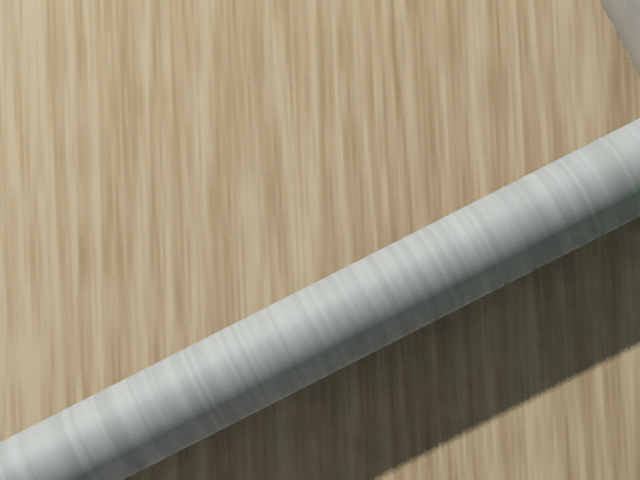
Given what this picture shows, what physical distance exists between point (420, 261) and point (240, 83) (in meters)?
0.08

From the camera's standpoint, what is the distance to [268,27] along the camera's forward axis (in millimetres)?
485

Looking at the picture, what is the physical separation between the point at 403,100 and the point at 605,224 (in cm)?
7.0

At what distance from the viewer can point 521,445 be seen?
1.564ft

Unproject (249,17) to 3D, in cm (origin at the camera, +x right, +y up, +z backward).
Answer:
(-2.1, 6.6, -48.5)

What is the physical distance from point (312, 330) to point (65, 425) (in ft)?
0.24

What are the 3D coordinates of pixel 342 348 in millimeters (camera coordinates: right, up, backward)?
(6, -30, -455)

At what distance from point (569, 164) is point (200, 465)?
0.14m

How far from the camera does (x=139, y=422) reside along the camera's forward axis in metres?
0.45

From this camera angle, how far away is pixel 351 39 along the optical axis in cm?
48.5

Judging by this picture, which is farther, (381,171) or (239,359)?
(381,171)

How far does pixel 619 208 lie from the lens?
1.505 ft

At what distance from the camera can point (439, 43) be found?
19.10 inches

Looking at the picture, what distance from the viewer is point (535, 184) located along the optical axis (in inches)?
18.12

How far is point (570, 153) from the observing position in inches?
18.48

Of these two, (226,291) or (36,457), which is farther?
(226,291)

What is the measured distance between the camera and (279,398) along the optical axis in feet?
1.52

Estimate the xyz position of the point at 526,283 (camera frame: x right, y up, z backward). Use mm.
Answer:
(60, -13, -480)

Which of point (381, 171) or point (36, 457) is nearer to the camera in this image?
point (36, 457)

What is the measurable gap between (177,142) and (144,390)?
0.08 meters

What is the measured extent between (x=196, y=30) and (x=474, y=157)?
0.295 feet
